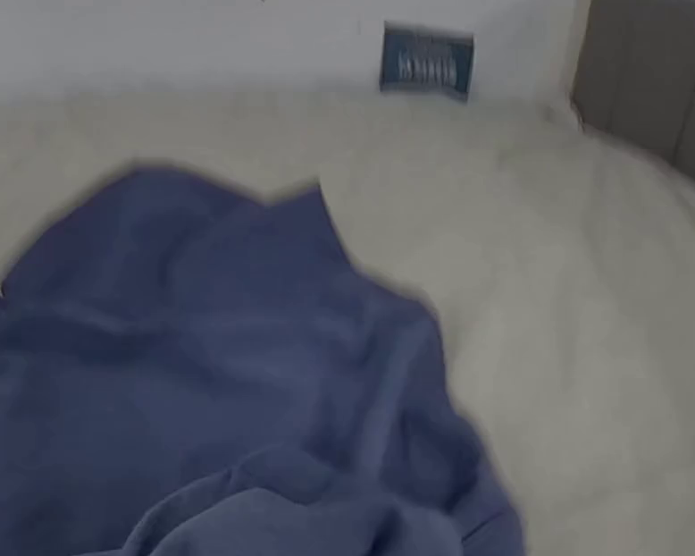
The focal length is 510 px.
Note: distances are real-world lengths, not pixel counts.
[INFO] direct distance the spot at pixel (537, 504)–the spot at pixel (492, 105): 0.83 m
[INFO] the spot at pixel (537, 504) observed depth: 0.19 m
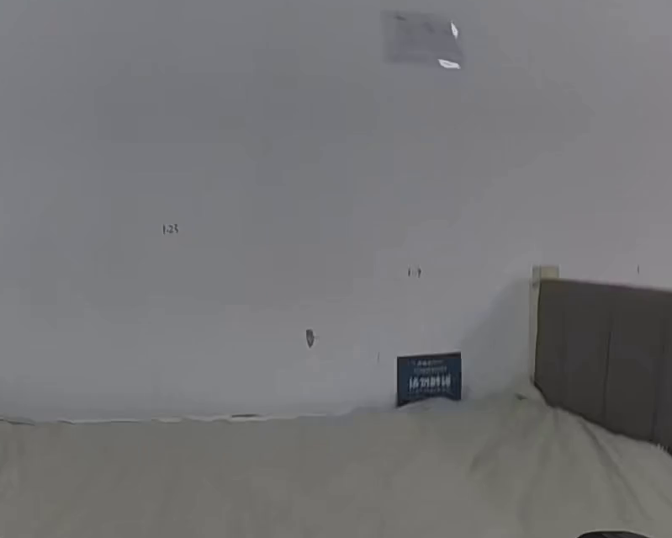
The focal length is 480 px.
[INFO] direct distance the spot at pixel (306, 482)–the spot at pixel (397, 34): 1.11 m
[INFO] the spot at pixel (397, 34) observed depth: 1.20 m
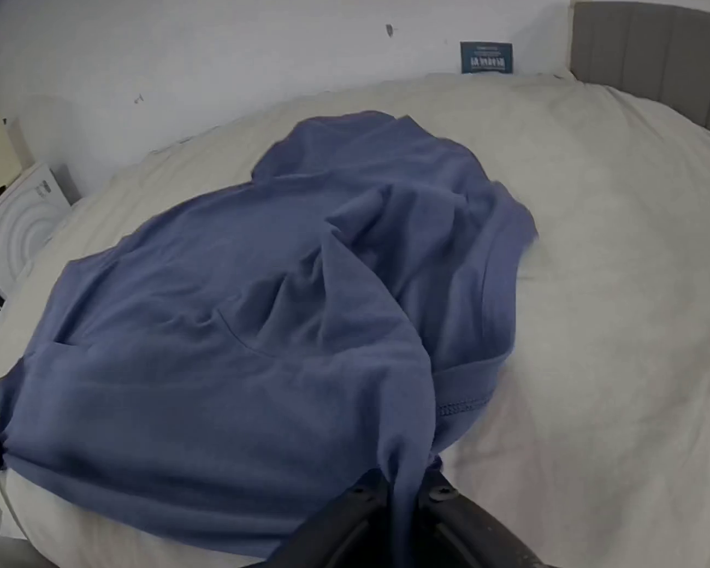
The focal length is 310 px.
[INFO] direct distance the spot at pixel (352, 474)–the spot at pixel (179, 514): 0.10 m
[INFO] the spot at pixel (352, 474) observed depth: 0.11 m
